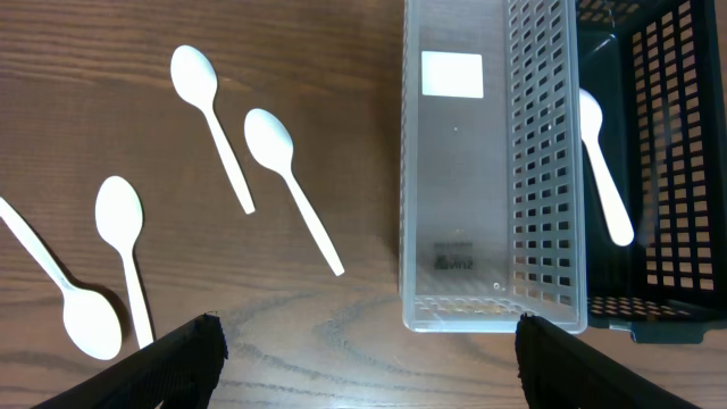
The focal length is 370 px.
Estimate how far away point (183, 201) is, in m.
0.32
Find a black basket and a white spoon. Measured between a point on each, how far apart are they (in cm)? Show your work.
Black basket: pixel (648, 39), depth: about 34.2 cm
White spoon: pixel (266, 132), depth: about 33.4 cm
Gap in the image plane: about 36.6 cm
Depth gap = 34.2 - 33.4 = 0.8 cm
Distance = sqrt(gap in the image plane^2 + depth gap^2) = sqrt(36.6^2 + 0.8^2) = 36.6 cm
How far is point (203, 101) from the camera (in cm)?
33.2
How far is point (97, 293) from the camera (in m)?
0.30
